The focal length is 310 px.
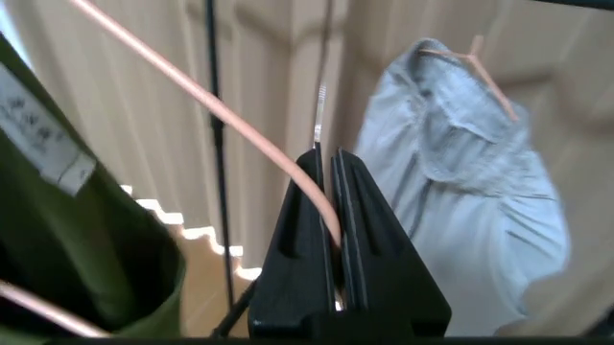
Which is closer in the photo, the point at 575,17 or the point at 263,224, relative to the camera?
the point at 575,17

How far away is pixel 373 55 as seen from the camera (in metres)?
0.64

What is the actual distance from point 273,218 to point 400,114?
722mm

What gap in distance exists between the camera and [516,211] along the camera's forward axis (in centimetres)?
29.9

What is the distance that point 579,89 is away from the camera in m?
0.49

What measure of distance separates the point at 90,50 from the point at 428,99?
1.22 meters

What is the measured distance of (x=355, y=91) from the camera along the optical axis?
67.2 cm

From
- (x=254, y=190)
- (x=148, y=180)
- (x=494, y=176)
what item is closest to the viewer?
(x=494, y=176)

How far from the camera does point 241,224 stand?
3.720 ft

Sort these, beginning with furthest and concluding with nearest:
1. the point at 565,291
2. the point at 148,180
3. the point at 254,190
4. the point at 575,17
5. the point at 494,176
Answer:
1. the point at 148,180
2. the point at 254,190
3. the point at 565,291
4. the point at 575,17
5. the point at 494,176

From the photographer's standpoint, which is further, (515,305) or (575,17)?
(575,17)

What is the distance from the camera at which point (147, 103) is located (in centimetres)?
107.8

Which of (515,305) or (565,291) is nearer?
(515,305)

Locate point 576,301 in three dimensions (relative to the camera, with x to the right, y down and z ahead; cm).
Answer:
(55.9, 26.5, 65.2)

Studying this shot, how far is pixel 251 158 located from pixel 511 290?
75.4 cm

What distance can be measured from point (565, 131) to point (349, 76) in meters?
0.39

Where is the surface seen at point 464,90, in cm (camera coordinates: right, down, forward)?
(20.4, -11.0, 40.6)

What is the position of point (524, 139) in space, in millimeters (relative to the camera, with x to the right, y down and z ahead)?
(212, -35, 305)

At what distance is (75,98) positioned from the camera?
1.38 metres

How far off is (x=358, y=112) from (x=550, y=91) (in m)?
0.34

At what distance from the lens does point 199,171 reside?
124.9cm

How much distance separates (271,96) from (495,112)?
576 millimetres

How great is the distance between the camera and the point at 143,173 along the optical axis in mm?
1411
